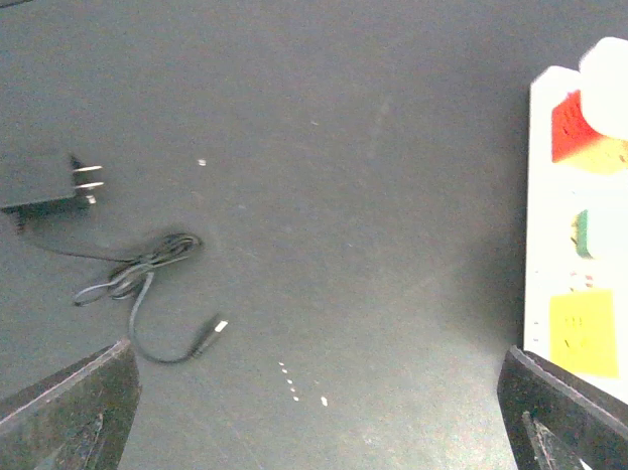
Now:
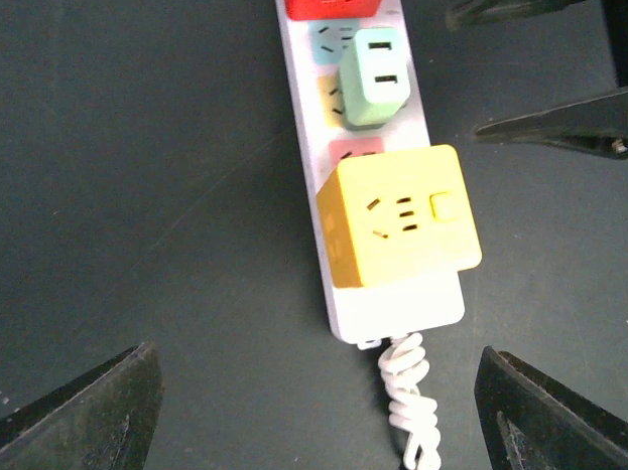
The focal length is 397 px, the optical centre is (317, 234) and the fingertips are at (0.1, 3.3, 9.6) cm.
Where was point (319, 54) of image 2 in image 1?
[568, 195]
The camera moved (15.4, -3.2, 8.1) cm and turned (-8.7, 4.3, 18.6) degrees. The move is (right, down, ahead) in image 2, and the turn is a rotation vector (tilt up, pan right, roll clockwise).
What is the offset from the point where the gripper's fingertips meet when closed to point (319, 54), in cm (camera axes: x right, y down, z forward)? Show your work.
In image 1: (568, 195)
Lens distortion: small
Without the rotation = (568, 195) rotated by (8.7, -4.3, -18.6) degrees = (503, 62)
Shift in x = 503 - 319 = 184 px
Pixels from centre = 503 - 317 = 186 px
Depth = (focal length × move right - pixels from centre × move ahead) / shift = (397 × 15.4 - 186 × 8.1) / 184 = (6113.8 - 1506.6) / 184 = 4607.2 / 184 = 25.0 cm
Right of the camera = (x - centre x) × depth / focal length = (319 - 317) × 25.0 / 397 = 0.1 cm
Down from the camera = (y - centre y) × depth / focal length = (54 - 234) × 25.0 / 397 = -11.3 cm
Offset = (right, down, depth) - fingertips = (0.1, -11.3, 25.0) - (0.1, 3.3, 9.6) = (0.0, -14.6, 15.4) cm
Is that point where the fingertips would close? no
